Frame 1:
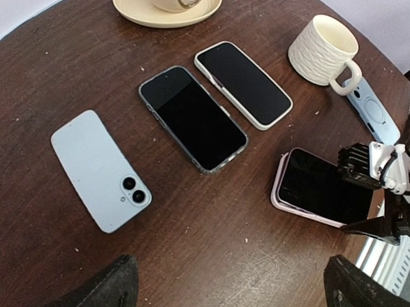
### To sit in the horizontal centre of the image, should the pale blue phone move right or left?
Right

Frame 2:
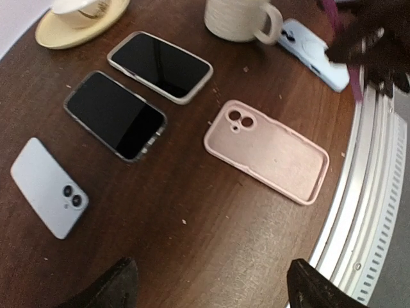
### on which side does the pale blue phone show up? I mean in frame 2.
Right

